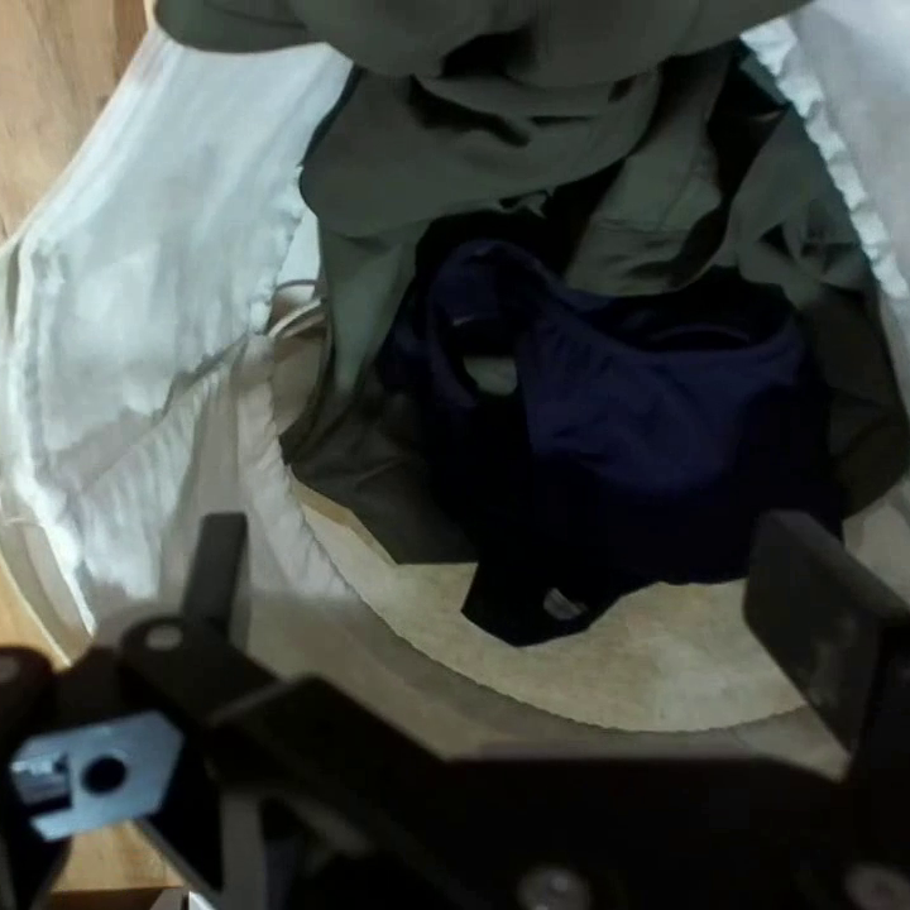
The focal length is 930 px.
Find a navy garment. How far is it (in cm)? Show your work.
Position in the image: (641, 431)
Edges: (422, 455), (803, 328)
Apparent size = √((803 - 422)² + (455 - 328)²) = 402 px
Physical size ≈ 20.1 cm
Distance from the camera = focal length · physical size / apparent size = 930 · 20.1 / 402 = 46.5 cm
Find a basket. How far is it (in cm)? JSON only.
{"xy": [148, 215], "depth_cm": 27.2}
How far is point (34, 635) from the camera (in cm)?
137.7
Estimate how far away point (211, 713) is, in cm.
9.7
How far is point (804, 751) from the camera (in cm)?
48.3
